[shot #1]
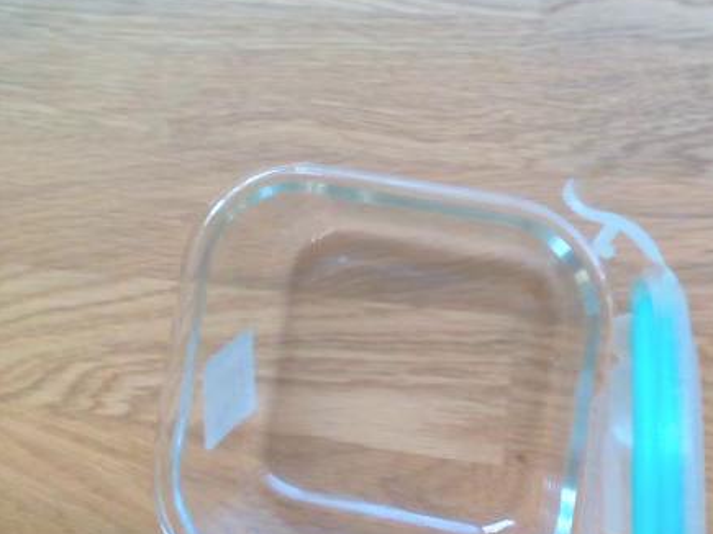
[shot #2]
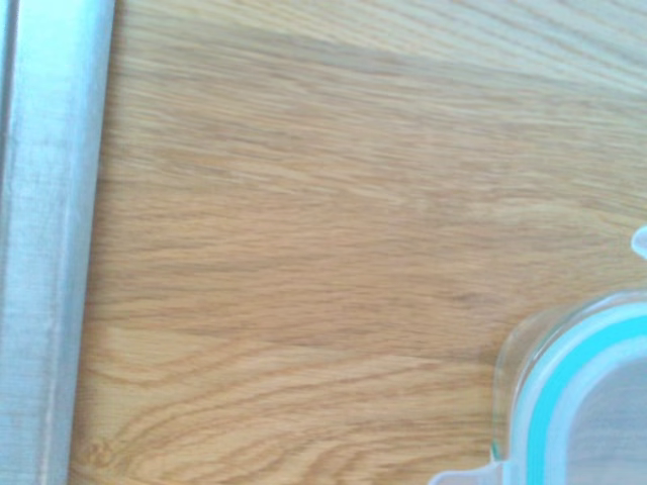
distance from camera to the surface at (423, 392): 8.4 inches
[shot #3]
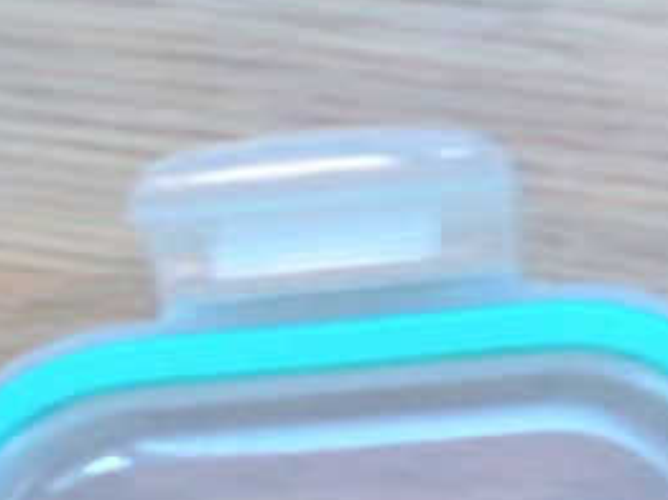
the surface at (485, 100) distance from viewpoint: 8.4 inches
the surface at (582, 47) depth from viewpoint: 8.3 inches
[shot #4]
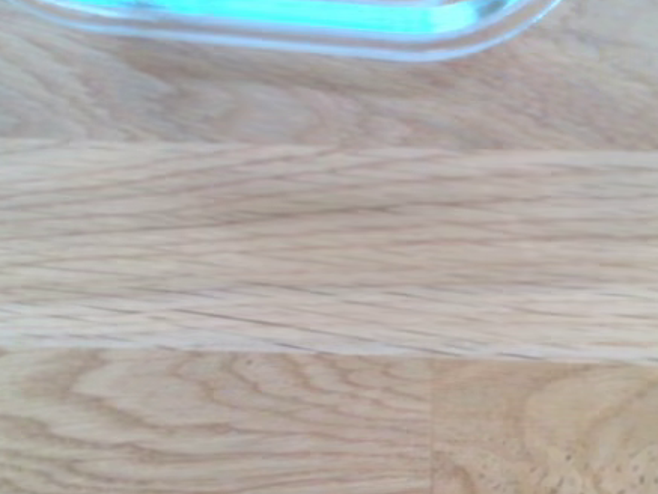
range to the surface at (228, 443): 8.5 inches
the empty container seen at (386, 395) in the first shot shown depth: 13.3 inches
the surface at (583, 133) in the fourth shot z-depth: 8.5 inches
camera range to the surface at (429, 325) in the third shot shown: 8.0 inches
